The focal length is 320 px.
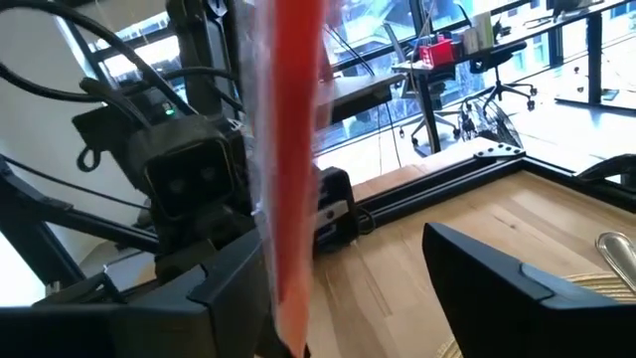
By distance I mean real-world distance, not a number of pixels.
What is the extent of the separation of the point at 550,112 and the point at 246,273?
3.29m

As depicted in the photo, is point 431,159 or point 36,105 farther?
point 36,105

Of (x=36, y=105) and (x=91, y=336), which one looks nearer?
(x=91, y=336)

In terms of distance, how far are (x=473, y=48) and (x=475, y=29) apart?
10.5cm

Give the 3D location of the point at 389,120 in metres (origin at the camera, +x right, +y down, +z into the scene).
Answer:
(0.717, -0.641, 3.491)

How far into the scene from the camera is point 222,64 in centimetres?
34.0

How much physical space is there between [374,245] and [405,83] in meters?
2.41

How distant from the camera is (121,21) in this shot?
2744 mm

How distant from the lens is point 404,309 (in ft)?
1.16

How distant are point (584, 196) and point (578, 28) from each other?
381.2cm

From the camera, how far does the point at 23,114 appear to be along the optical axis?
260.3 centimetres

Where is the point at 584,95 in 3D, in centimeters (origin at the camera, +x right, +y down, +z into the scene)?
(221.0, -71.0, 269.2)

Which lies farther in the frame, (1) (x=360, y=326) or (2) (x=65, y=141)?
(2) (x=65, y=141)

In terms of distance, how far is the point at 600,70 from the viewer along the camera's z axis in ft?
8.15

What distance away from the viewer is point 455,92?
10.232 feet

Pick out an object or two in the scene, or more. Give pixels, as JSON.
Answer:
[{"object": "utensil", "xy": [293, 179]}]

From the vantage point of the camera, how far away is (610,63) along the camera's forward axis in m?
2.93

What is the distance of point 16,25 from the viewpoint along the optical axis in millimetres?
2608
